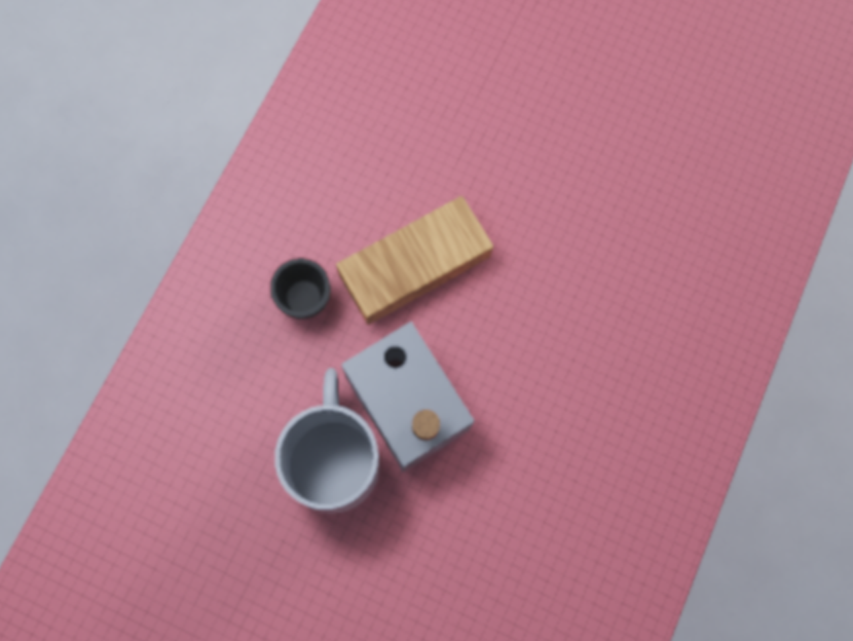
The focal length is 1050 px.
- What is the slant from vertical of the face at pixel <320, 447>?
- 90 degrees
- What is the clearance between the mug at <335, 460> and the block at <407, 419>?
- 0.5 cm
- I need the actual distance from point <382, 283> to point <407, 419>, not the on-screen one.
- 13.0 cm
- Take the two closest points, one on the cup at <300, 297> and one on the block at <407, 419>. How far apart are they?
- 5.5 cm
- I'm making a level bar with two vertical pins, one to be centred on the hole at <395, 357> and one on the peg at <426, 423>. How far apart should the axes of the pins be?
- 6.3 cm
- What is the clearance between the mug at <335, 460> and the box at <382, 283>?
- 5.6 cm
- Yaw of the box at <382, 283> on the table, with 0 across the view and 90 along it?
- 30 degrees
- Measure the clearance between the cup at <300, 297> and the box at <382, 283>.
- 1.1 cm
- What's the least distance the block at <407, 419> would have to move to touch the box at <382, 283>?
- 2.9 cm
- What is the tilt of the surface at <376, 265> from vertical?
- 90 degrees
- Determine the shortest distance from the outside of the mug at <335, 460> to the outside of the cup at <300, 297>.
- 5.2 cm
